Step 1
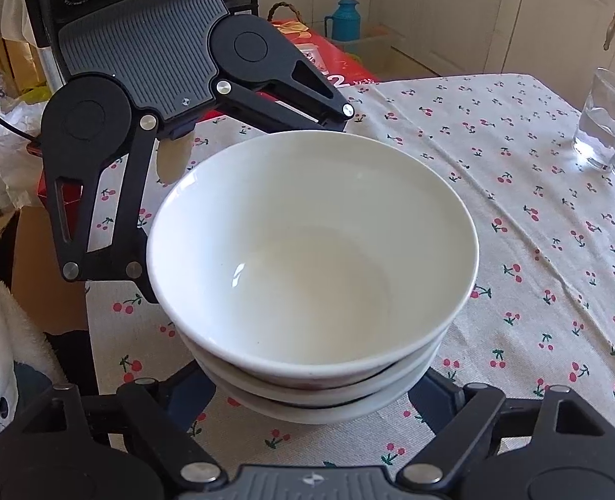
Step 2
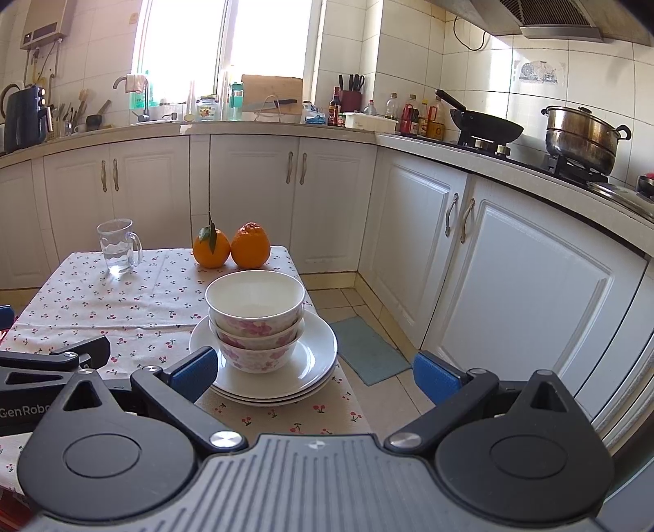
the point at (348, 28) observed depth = 53.9 inches
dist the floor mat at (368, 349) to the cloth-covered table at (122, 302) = 39.2 inches
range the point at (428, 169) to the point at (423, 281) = 15.9 inches
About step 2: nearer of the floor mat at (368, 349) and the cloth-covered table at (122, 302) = the cloth-covered table
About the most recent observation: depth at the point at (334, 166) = 51.5 inches
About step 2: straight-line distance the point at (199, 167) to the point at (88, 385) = 50.0 inches
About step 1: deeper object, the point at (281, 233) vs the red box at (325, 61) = the red box at (325, 61)
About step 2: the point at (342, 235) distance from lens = 59.3 inches
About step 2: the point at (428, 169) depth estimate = 38.4 inches
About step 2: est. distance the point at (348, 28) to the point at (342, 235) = 51.5 inches
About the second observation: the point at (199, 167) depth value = 45.3 inches
